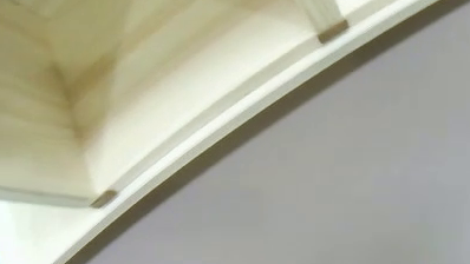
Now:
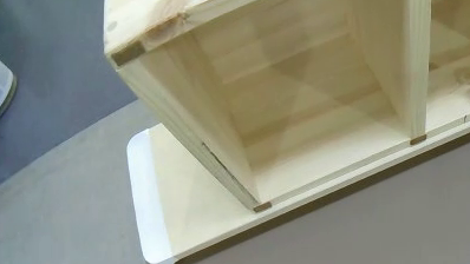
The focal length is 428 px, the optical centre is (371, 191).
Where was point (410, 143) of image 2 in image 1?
[319, 40]
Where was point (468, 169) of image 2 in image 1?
[437, 65]
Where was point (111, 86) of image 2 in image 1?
hidden
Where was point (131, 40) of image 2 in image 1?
out of view
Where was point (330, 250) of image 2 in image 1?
[229, 236]
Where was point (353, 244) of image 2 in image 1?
[262, 222]
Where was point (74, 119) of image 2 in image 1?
hidden
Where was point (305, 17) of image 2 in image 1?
out of view
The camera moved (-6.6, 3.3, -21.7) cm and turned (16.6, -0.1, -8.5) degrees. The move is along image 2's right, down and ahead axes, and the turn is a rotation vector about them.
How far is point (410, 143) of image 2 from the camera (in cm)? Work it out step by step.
In image 1: (319, 40)
Lens distortion: too large to triangulate
Estimated depth ~ 48.0 cm
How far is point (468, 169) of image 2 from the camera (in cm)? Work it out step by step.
In image 1: (437, 65)
Lens distortion: too large to triangulate
Estimated depth ~ 52.7 cm
